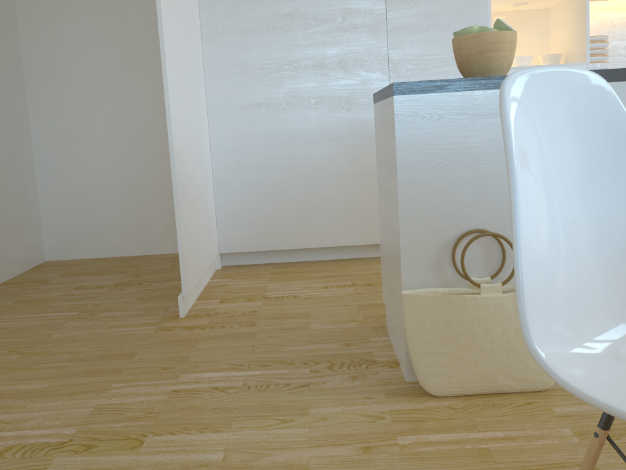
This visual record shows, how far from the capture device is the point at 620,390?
2.62ft

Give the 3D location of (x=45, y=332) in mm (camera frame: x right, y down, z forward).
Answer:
(-1193, 435, 2698)

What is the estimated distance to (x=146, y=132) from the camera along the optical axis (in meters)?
4.19

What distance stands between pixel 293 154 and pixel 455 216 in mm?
1887

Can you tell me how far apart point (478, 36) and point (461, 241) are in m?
0.64

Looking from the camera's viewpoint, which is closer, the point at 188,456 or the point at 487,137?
the point at 188,456

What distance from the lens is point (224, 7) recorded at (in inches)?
137

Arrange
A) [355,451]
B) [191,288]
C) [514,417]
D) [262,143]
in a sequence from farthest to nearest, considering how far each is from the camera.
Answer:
[262,143] → [191,288] → [514,417] → [355,451]

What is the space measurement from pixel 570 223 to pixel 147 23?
3.77 metres

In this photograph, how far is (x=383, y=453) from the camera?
5.11 ft

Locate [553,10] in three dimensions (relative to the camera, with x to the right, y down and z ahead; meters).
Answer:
(1.61, -1.50, 3.96)

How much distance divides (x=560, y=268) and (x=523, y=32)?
3625 mm

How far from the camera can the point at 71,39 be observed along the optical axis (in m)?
4.08

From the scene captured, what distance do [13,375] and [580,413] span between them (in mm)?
1911

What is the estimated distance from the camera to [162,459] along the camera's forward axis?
1.59 metres

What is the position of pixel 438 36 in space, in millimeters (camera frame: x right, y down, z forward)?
(739, -1173, 3506)

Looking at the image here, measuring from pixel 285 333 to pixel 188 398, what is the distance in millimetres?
634

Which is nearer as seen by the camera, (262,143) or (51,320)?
(51,320)

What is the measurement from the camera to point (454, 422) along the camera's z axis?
66.5 inches

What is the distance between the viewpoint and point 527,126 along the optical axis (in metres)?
0.91

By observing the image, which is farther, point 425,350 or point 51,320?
point 51,320

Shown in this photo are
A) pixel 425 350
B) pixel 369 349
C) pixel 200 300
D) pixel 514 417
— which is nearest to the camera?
pixel 514 417

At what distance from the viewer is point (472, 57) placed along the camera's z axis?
6.17 ft
